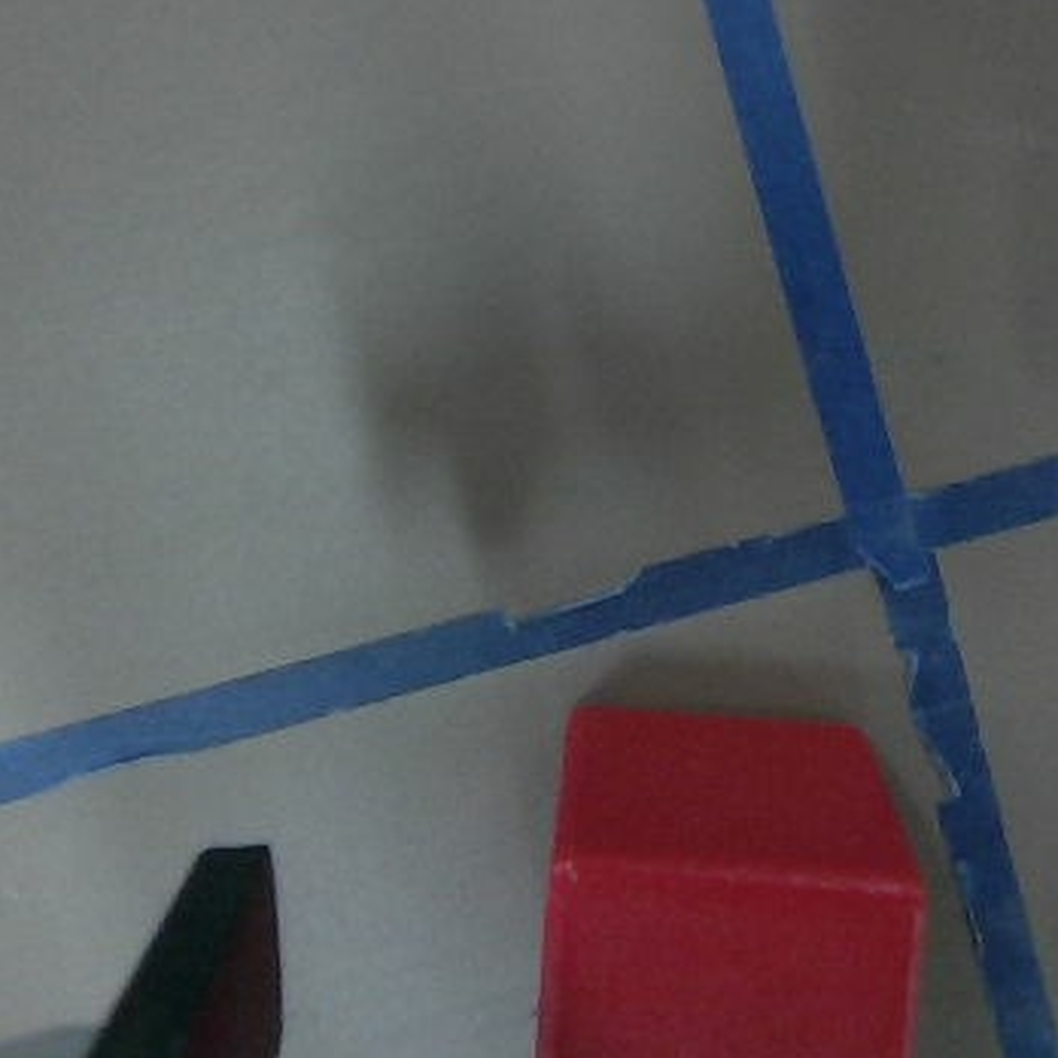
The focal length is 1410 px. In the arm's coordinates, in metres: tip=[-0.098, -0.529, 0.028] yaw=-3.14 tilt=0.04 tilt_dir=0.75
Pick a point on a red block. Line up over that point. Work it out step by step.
Red block: pixel (737, 877)
Where the gripper would land: (692, 839)
Gap right in the picture: about 0.005 m
Gap up in the picture: about -0.002 m
Picture right, in the arm's axes = (cos(yaw), sin(yaw)) = (cos(-3.14), sin(-3.14)) = (-1.000, -0.002)
Picture up, in the arm's axes = (-sin(yaw), cos(yaw)) = (0.002, -1.000)
Move = gap right * picture right + gap up * picture up = 0.005 * (-1.000, -0.002) + (-0.002) * (0.002, -1.000) = (-0.005, 0.002) m
New position = tip + move = (-0.098, -0.529) + (-0.005, 0.002) = (-0.103, -0.527) m
Length of the move = sqrt((-0.005)^2 + 0.002^2) = 0.005 m
Lined up to begin with (within 0.02 m)? 0.005 < 0.02, so yes
